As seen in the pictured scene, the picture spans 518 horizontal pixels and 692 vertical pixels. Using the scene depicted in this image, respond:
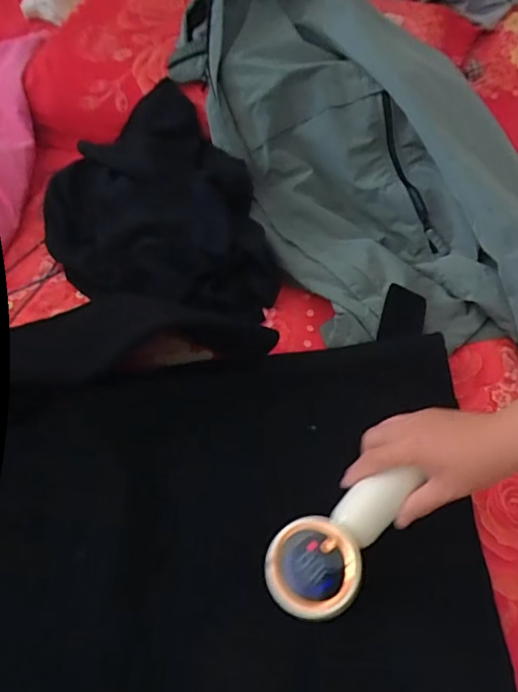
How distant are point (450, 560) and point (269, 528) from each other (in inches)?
6.21

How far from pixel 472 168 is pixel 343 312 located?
239 millimetres

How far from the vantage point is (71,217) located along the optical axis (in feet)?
2.17

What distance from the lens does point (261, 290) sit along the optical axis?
0.62m

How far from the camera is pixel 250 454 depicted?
0.50m

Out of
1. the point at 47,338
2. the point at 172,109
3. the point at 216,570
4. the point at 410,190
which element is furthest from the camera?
the point at 172,109

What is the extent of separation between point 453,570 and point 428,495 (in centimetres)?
6.5

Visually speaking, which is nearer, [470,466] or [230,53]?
[470,466]

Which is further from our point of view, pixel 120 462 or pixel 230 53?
pixel 230 53

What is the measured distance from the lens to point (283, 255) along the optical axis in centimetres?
63.9

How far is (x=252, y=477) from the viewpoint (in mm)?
494

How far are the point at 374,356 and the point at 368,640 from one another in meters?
0.26

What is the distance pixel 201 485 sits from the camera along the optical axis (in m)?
0.49

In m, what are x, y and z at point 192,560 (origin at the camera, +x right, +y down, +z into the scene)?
(-0.059, 0.189, 0.454)

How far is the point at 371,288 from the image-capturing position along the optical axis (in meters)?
0.60

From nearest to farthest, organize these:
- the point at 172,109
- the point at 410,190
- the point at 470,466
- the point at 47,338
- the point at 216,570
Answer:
the point at 470,466, the point at 216,570, the point at 47,338, the point at 410,190, the point at 172,109

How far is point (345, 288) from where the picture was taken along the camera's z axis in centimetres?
59.9

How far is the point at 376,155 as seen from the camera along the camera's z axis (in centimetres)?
66.0

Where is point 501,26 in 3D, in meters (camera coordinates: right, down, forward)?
(0.420, -0.554, 0.894)

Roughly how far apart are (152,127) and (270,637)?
0.64 m

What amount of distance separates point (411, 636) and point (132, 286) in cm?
44.5

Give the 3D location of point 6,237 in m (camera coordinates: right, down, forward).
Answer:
(-0.337, -0.144, 0.689)

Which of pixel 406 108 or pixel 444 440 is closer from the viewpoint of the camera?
pixel 444 440
